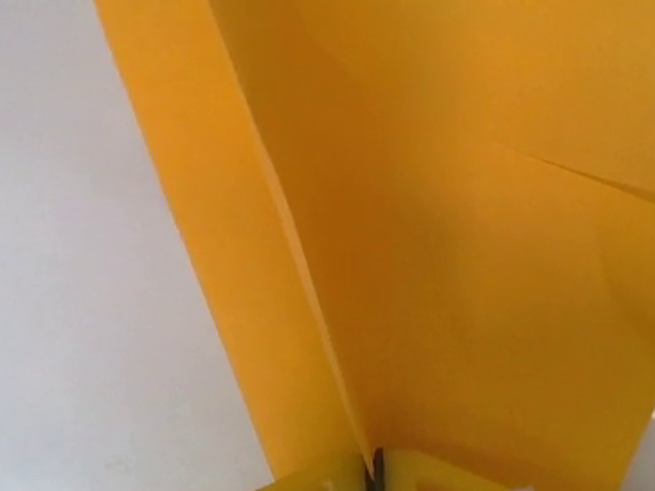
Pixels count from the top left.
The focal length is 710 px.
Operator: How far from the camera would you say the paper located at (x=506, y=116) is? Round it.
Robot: 0.10 metres
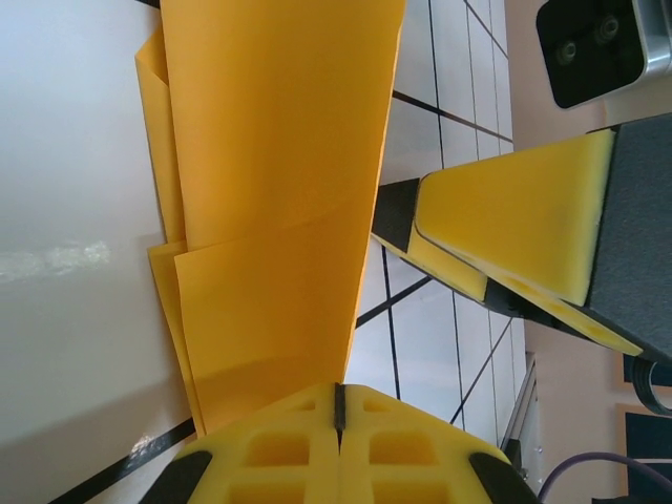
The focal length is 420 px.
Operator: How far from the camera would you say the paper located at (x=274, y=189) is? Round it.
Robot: 0.10 metres
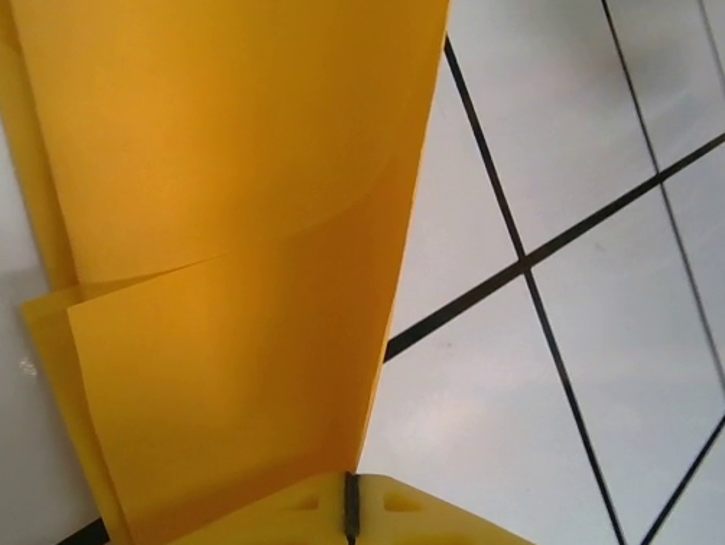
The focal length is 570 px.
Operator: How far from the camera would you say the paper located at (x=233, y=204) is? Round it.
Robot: 0.11 metres
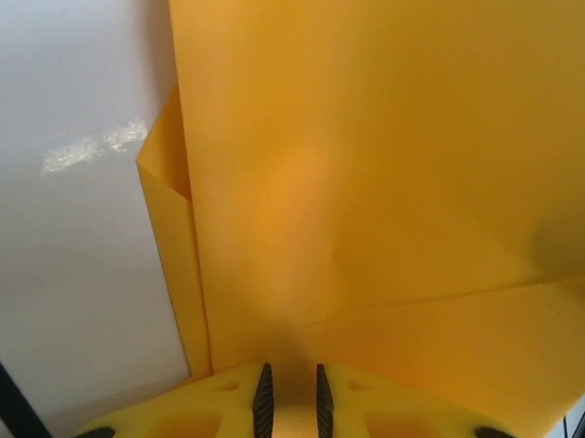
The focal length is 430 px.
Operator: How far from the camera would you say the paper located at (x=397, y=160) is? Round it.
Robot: 0.10 metres
